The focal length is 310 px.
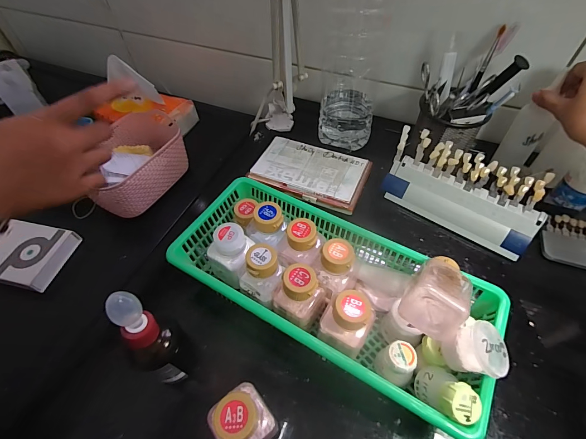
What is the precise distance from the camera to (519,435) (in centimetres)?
25.8

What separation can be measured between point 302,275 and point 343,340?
0.065 meters

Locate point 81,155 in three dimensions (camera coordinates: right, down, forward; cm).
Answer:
(-18.7, -5.7, 27.4)

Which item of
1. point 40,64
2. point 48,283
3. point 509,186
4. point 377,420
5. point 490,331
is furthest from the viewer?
point 40,64

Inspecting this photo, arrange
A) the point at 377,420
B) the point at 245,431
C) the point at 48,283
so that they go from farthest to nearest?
the point at 48,283 → the point at 377,420 → the point at 245,431

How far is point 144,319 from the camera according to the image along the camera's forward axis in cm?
22.2

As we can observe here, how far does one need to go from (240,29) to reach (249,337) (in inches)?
34.49

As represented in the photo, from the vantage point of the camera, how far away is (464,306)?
226mm

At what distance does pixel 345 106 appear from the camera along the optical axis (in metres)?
0.512

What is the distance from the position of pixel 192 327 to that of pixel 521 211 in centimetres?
37.8

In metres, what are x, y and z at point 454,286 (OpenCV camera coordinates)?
(0.123, 0.051, 0.237)

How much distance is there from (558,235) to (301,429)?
14.39 inches

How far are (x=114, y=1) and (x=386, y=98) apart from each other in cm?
58.6

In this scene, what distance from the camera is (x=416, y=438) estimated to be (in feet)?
0.841

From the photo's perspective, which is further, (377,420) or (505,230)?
(505,230)

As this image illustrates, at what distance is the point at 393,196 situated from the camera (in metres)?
0.410

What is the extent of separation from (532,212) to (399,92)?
28.4 centimetres

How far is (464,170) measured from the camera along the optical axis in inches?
14.41

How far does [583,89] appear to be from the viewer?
0.306 m

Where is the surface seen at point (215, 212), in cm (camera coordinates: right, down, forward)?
(-8.7, -0.8, 34.8)

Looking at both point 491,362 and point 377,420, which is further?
point 377,420

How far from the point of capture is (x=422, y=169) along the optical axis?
1.288ft

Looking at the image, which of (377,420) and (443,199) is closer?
(377,420)
